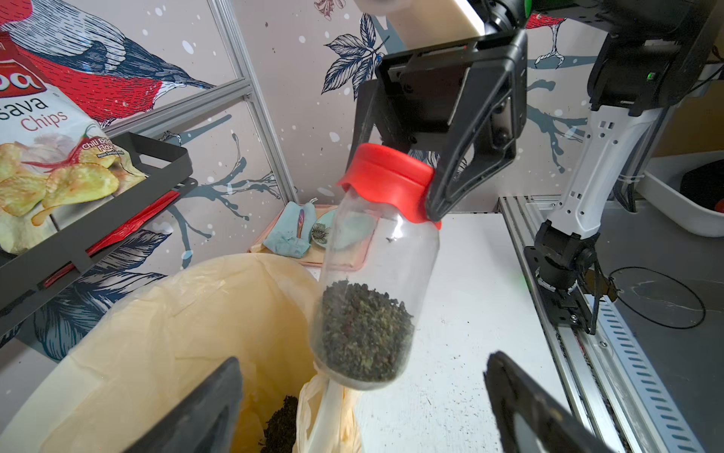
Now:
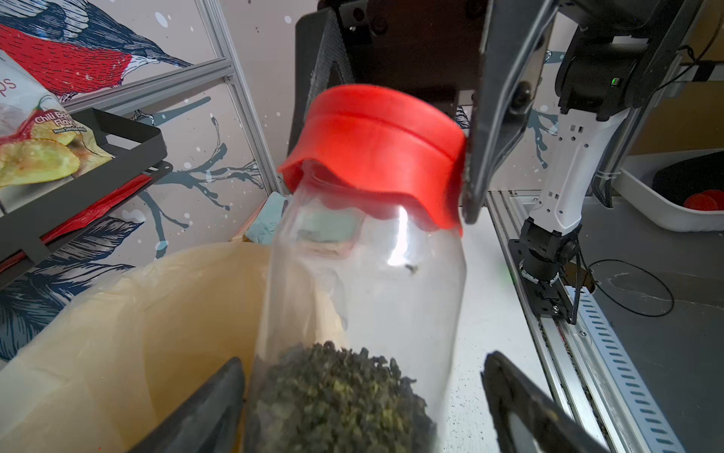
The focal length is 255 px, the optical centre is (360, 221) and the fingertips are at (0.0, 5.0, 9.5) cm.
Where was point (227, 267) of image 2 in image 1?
[246, 276]
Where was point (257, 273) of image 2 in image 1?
[274, 281]
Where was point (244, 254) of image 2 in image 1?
[262, 263]
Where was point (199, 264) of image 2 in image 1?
[221, 274]
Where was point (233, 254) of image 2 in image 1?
[252, 263]
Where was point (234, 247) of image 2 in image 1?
[253, 257]
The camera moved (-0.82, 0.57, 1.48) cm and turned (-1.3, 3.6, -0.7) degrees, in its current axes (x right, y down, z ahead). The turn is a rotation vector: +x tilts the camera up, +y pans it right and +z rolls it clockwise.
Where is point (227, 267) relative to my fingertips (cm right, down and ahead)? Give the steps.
Match in image 1: (246, 276)
Lens distortion: small
With the camera's turn undone = (246, 276) rotated by (1.3, -3.6, 0.7) degrees = (226, 270)
Disparity in y = 270 - 267 = 3 px, too small to triangulate
Estimated depth ≈ 29.4 cm
Right of the camera ≈ -15.4 cm
Down from the camera ≈ 5.0 cm
Offset = (right, down, depth) - fingertips = (-15.4, 5.0, 29.4) - (0.0, 5.0, 9.5) = (-15.4, 0.0, 19.9) cm
Would closing now pinch that exact spot? no
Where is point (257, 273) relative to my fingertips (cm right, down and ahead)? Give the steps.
Match in image 1: (274, 281)
Lens distortion: small
With the camera's turn undone = (274, 281) rotated by (1.3, -3.6, 0.7) degrees = (256, 275)
Disparity in y = 275 - 273 = 2 px, too small to triangulate
Estimated depth ≈ 29.5 cm
Right of the camera ≈ -11.9 cm
Down from the camera ≈ 5.7 cm
Offset = (right, down, depth) - fingertips = (-11.9, 5.7, 29.5) - (0.0, 5.0, 9.5) = (-11.9, 0.7, 20.0) cm
Would closing now pinch that exact spot? no
